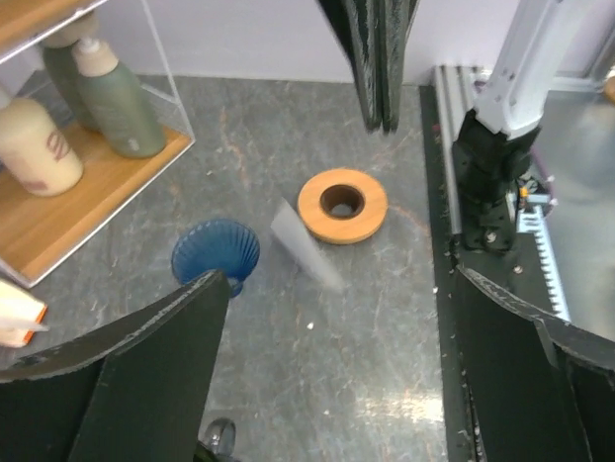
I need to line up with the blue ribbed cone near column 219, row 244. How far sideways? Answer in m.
left by 0.144
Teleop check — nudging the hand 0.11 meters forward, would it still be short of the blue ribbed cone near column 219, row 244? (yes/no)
yes
